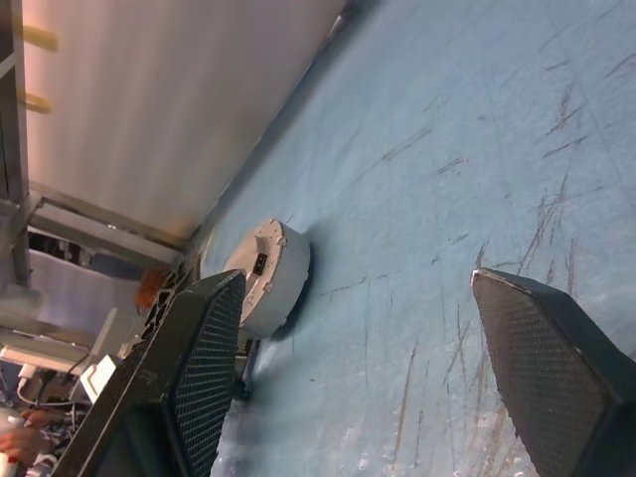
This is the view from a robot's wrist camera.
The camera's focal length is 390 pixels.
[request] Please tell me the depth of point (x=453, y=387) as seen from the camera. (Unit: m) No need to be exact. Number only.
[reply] 0.15
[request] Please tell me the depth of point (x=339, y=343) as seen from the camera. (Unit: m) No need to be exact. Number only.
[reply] 0.22
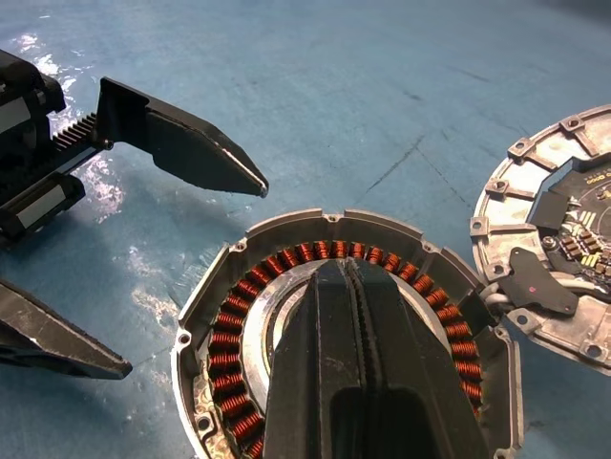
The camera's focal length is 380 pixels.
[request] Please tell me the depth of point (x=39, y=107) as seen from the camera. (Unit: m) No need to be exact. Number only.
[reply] 0.13
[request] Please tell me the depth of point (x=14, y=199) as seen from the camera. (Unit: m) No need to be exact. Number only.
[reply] 0.13
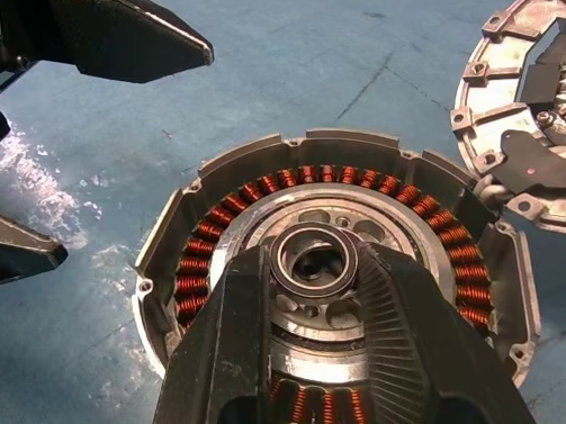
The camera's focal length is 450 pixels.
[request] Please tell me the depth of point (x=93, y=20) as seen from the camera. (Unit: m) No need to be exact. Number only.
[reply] 0.13
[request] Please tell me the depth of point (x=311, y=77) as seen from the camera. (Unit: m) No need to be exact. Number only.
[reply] 0.22
